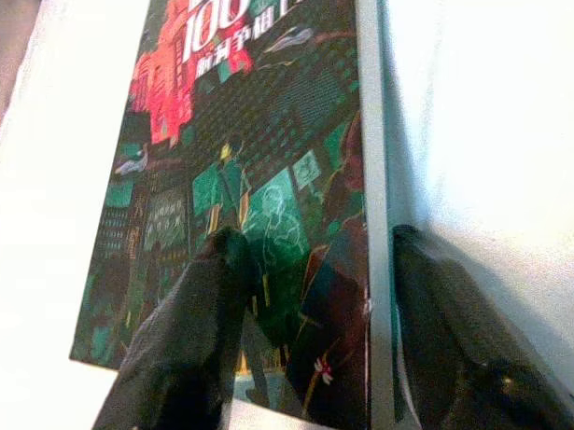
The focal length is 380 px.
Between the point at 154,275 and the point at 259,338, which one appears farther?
the point at 154,275

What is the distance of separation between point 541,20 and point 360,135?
4.6 centimetres

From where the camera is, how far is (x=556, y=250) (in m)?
0.08

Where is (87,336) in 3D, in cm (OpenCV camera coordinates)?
(-8.6, 5.3, 16.4)

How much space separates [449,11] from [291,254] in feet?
0.24

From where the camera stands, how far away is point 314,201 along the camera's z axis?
3.80 inches

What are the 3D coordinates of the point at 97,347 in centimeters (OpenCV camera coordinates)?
(-7.8, 5.5, 15.6)

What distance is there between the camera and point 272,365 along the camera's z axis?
96 mm

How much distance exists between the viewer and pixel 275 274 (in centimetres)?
10.1

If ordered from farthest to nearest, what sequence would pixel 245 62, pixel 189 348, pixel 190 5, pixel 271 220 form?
pixel 190 5 > pixel 245 62 > pixel 271 220 > pixel 189 348

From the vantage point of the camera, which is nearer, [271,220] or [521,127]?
[521,127]

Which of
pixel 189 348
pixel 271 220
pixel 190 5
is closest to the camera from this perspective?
pixel 189 348

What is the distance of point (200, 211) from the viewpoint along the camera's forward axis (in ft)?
0.43

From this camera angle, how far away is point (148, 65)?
0.635ft

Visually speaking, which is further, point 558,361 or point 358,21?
point 358,21

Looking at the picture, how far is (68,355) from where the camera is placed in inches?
6.58

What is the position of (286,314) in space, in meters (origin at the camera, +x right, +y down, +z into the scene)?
(0.000, 0.025, 0.096)

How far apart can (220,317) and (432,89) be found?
2.96 inches

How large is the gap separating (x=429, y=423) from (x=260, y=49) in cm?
11.5

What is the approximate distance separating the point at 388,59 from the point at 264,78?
0.130ft

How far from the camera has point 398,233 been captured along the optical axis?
0.304ft

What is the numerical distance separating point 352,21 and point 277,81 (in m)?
0.03

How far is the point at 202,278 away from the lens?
76mm
